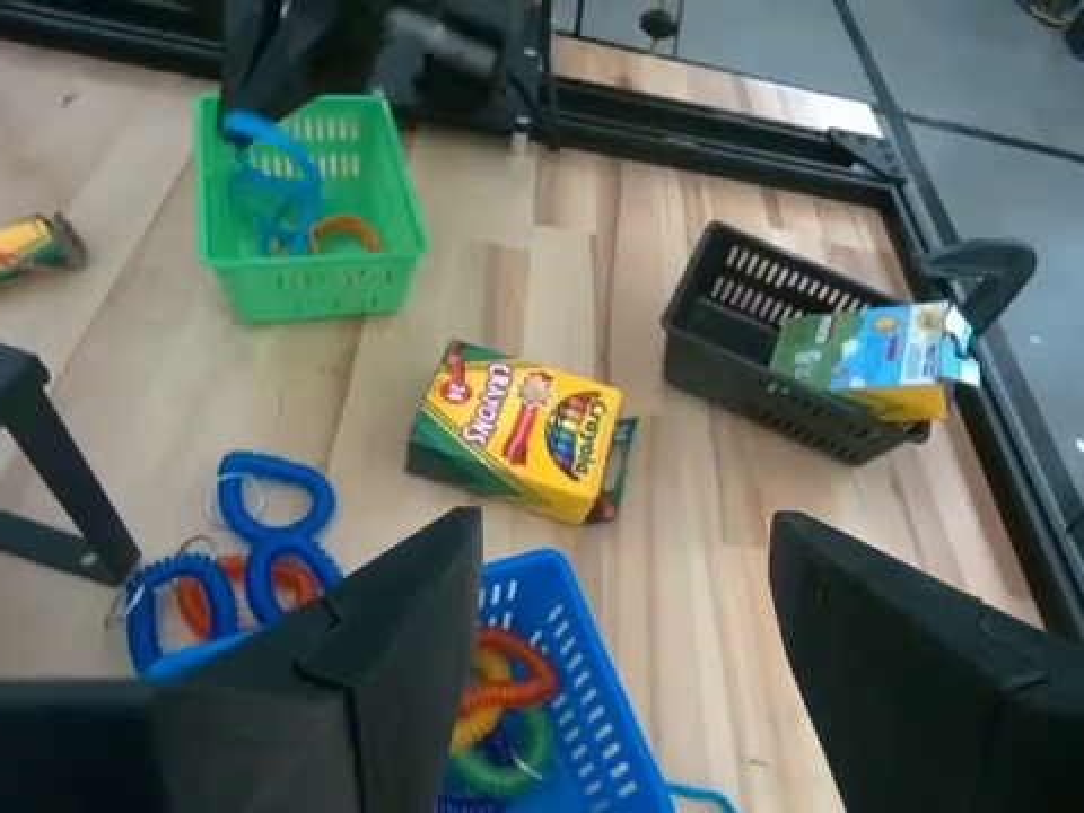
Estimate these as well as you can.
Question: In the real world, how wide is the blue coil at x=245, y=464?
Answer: 2.0 in

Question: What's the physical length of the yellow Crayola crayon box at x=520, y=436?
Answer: 4.3 in

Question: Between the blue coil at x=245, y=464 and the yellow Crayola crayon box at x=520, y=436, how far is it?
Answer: 5.1 in

